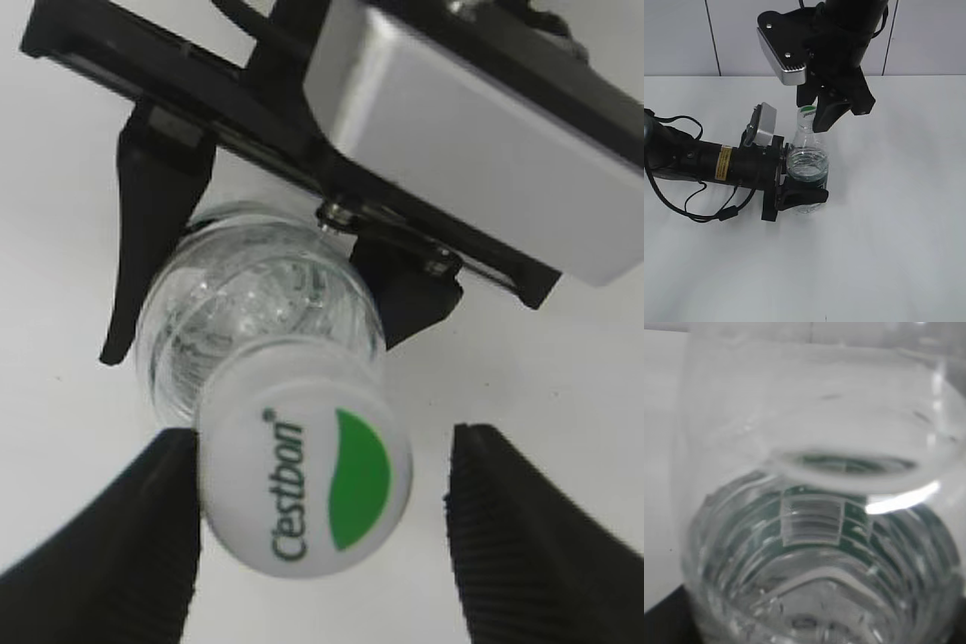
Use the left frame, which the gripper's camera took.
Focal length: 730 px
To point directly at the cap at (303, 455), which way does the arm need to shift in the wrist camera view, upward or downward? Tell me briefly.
Go up.

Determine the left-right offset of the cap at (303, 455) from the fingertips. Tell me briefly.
0.4 centimeters left to line up with the cap at (303, 455).

